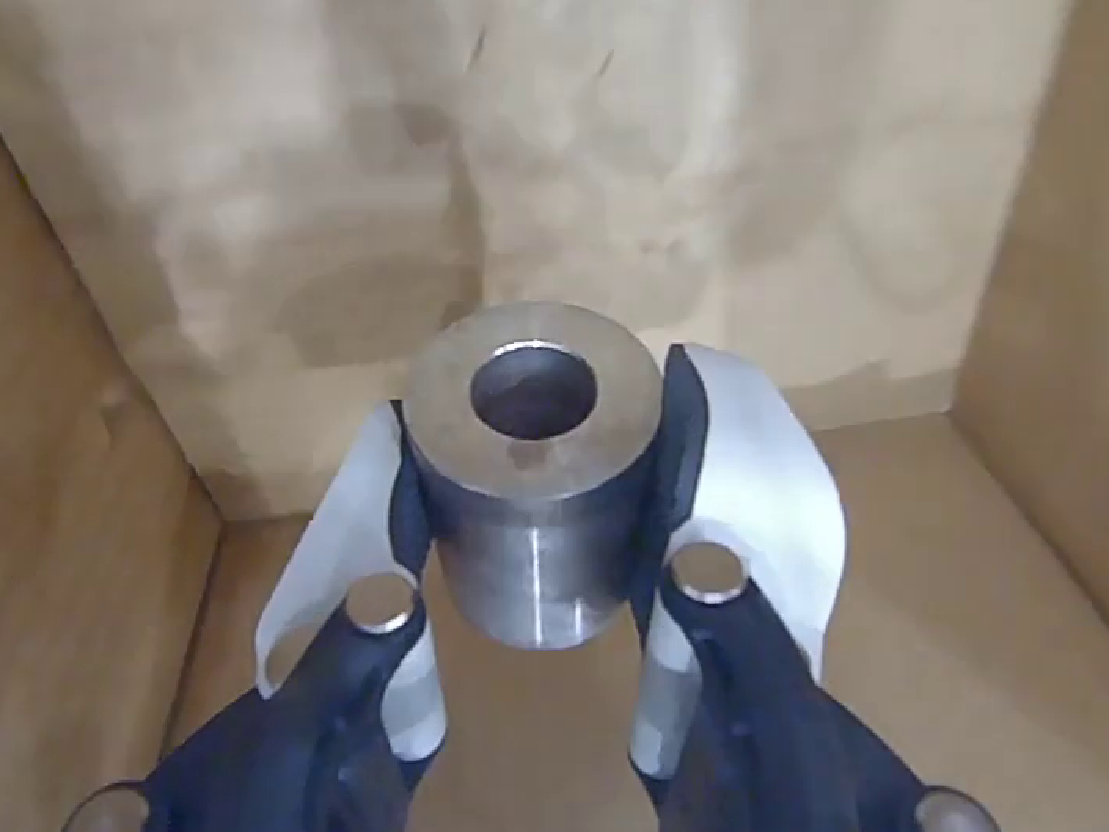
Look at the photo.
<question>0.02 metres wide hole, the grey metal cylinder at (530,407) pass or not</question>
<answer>Nope.</answer>
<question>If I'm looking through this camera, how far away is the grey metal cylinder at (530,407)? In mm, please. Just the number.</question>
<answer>121</answer>
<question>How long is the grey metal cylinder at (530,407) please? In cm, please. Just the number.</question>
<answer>5.2</answer>
